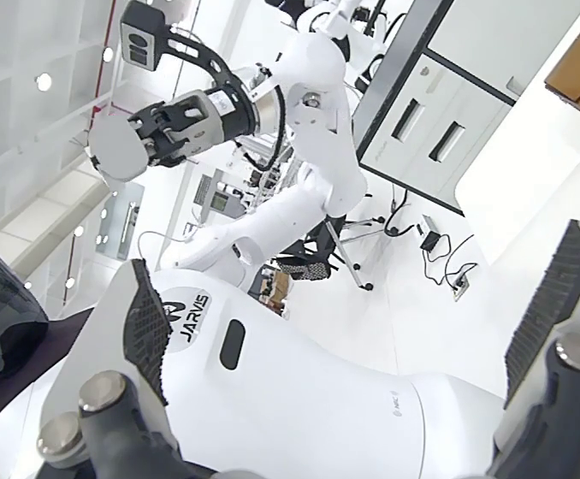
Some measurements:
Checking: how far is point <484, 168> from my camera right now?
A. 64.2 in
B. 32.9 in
B
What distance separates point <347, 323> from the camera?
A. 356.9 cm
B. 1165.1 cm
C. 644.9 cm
A
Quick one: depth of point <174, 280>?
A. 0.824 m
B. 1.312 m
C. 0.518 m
C
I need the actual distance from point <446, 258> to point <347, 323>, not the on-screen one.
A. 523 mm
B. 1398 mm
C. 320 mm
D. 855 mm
B
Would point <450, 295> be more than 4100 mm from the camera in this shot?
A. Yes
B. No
B
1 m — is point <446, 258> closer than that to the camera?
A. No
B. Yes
A
